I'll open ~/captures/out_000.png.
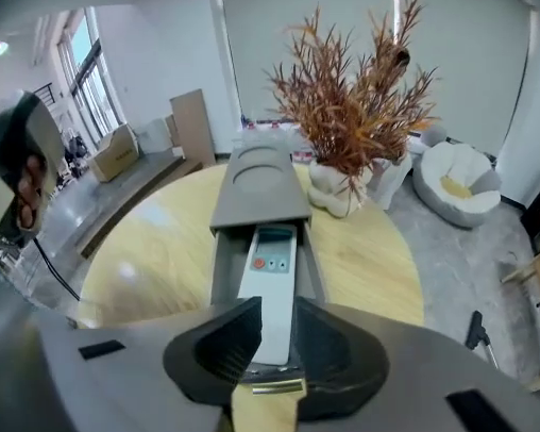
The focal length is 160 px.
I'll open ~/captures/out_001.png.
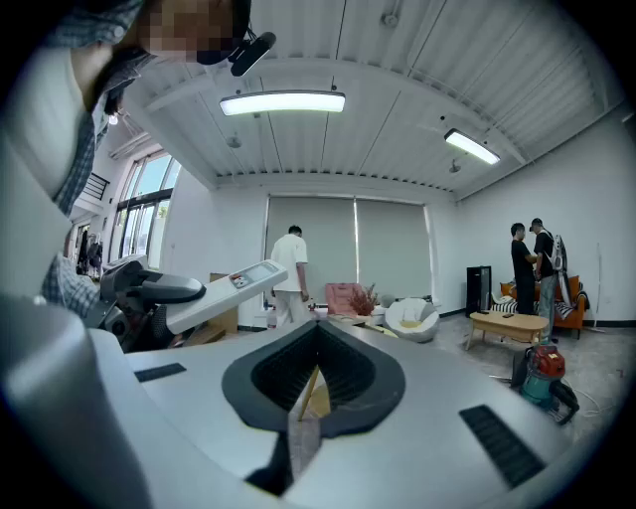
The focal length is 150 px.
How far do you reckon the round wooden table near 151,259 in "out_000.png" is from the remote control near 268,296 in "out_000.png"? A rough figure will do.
about 226 millimeters

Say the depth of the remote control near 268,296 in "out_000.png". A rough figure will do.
about 157 millimeters

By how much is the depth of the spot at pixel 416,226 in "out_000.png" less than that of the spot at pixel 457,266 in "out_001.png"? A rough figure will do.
1675 millimeters

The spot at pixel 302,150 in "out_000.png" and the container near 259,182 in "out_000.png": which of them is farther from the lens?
the spot at pixel 302,150 in "out_000.png"

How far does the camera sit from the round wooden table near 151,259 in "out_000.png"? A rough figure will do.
about 245 millimeters

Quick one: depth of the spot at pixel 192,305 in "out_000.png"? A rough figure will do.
about 186 millimeters

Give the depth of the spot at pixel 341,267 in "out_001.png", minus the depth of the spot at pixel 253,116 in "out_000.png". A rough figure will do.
887 millimeters

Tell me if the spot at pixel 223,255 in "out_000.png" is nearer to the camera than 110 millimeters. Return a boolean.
false

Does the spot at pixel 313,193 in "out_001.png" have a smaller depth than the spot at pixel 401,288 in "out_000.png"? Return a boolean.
false

